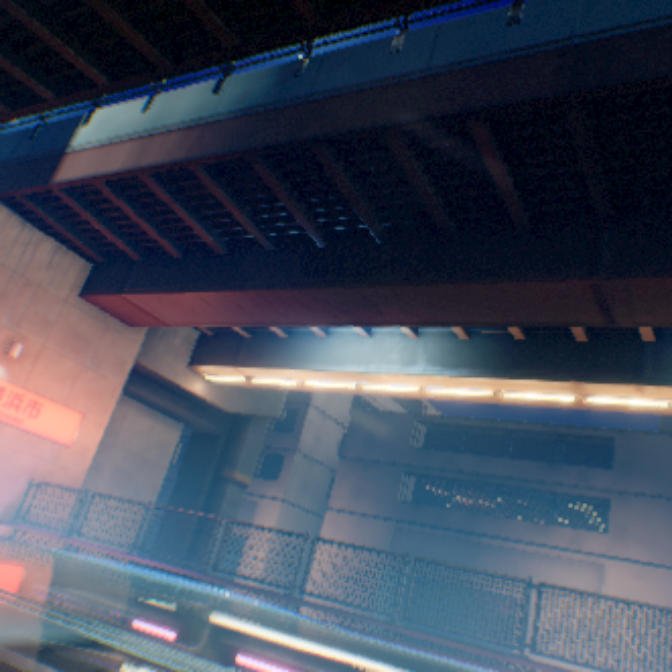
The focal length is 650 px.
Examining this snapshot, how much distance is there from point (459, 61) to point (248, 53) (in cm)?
387

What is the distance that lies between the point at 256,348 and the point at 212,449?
715 cm

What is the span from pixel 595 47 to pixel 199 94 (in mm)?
9802

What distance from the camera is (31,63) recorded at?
13.8m

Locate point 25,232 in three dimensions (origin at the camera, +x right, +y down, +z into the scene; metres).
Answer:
(-9.04, -3.12, 19.94)

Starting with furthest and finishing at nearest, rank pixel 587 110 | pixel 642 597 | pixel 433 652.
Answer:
pixel 642 597 → pixel 433 652 → pixel 587 110

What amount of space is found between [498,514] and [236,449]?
1391cm

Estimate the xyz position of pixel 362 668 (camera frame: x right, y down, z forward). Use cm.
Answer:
(23, 254, 514)

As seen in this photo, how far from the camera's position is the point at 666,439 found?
98.7 feet

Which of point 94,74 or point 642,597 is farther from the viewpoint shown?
point 642,597

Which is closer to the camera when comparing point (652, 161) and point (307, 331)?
point (652, 161)

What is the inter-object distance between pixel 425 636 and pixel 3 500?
13.5 m

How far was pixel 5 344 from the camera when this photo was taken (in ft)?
64.2

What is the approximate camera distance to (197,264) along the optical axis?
747 inches

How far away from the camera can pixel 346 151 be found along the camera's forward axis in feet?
44.9

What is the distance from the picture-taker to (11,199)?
66.6 feet

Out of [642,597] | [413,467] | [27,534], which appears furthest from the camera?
[413,467]

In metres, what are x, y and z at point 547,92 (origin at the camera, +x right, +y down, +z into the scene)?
(3.54, -4.07, 10.31)

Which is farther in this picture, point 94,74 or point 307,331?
point 307,331

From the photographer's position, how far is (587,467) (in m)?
31.5

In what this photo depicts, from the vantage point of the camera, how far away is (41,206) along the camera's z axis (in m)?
19.8

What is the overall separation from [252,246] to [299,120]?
515 centimetres

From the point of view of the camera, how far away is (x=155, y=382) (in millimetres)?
26059
